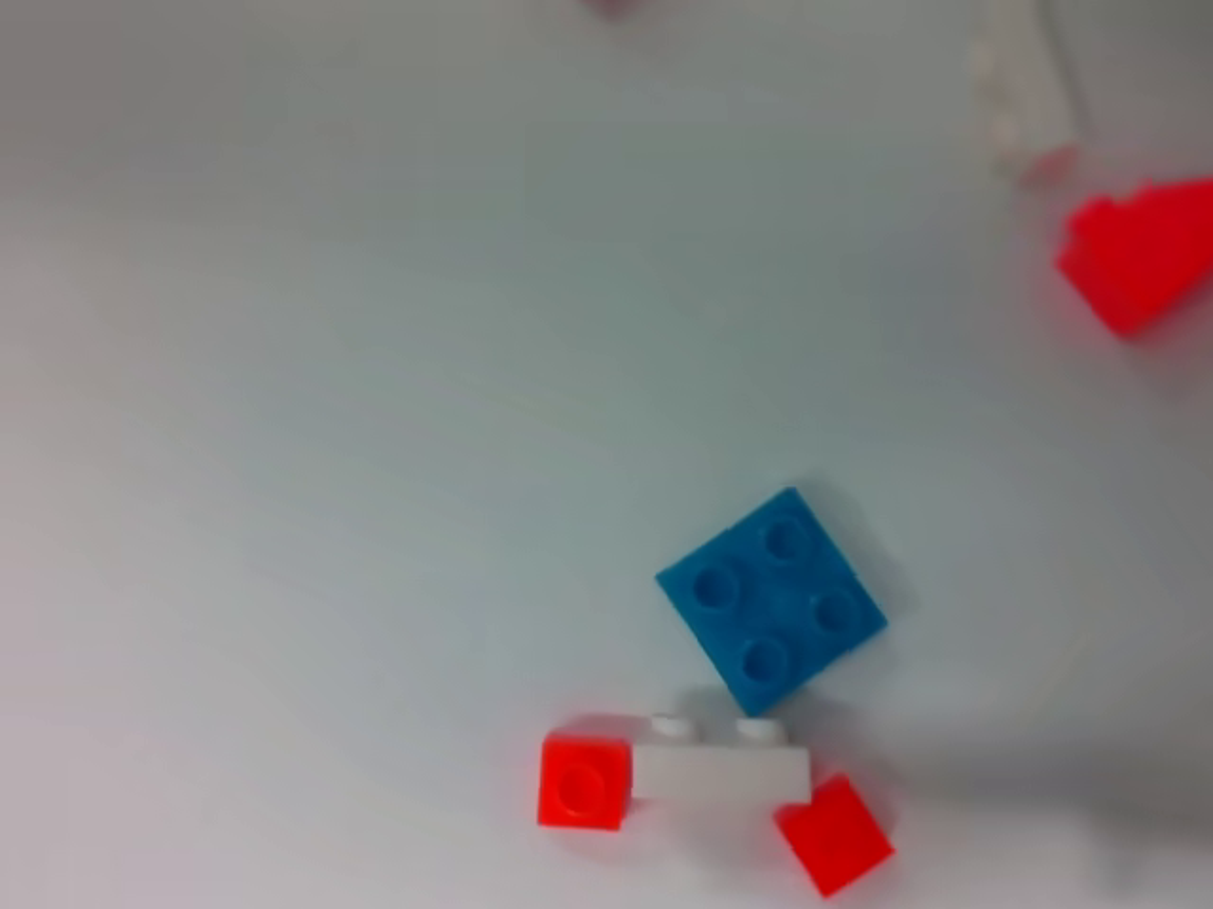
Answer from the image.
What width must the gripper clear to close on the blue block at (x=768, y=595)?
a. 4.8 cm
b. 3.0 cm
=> b
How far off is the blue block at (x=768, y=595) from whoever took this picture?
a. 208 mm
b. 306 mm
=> a
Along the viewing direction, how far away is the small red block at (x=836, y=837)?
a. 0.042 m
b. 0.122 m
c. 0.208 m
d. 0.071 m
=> c
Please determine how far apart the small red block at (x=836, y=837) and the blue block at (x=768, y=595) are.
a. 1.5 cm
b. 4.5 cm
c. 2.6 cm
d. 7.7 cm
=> b
